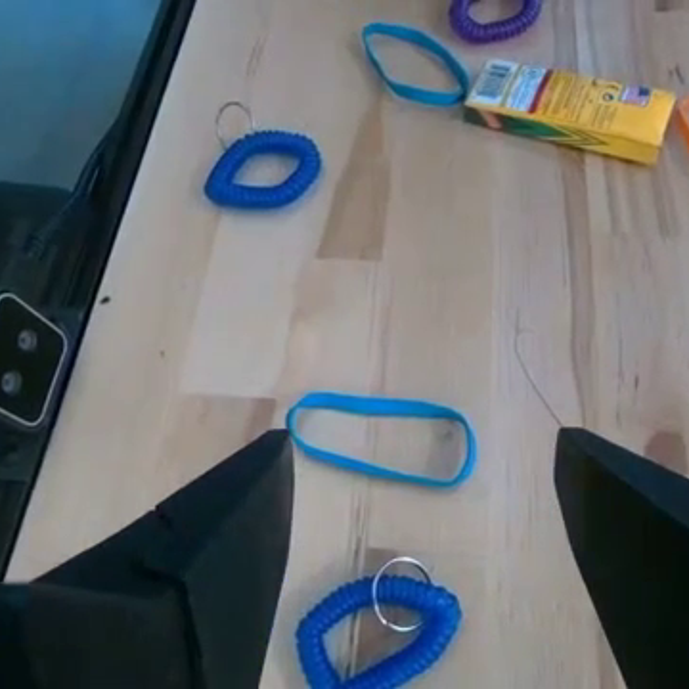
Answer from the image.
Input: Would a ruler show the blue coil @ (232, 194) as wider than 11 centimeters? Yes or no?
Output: no
